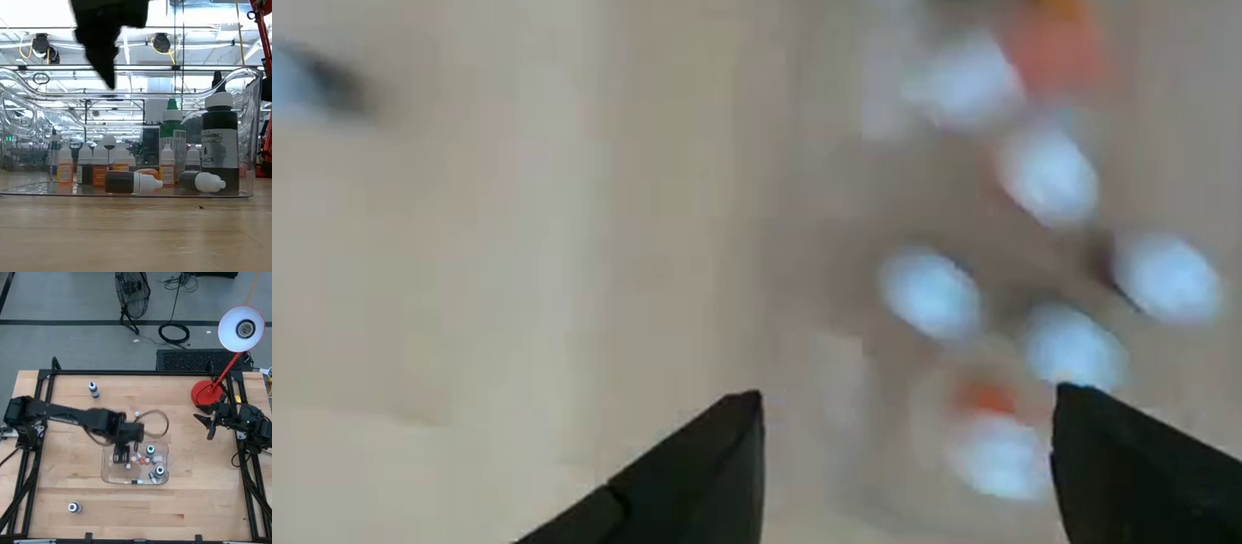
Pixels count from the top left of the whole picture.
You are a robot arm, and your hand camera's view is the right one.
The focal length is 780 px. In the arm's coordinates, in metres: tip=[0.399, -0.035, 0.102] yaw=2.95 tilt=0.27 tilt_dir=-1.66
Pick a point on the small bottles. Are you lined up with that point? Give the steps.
Small bottles: at (1045, 175)
Spot straight below the gripper: (879, 310)
Gap right in the image ≈ 0.044 m
Gap up in the image ≈ 0.037 m
Image right, in the arm's axes = (cos(yaw), sin(yaw)) = (cos(2.95), sin(2.95)) = (-0.982, 0.190)
Image up, in the arm's axes = (-sin(yaw), cos(yaw)) = (-0.190, -0.982)
Move = gap right × image right + gap up × image up = 0.044 × (-0.982, 0.190) + 0.037 × (-0.190, -0.982) = (-0.050, -0.028) m
Goal = tip + move = (0.399, -0.035) + (-0.050, -0.028) = (0.349, -0.063) m
Distance to move = √((-0.050)² + (-0.028)²) = 0.057 m
Lined up (within 0.02 m)? 0.057 ≥ 0.02, so no
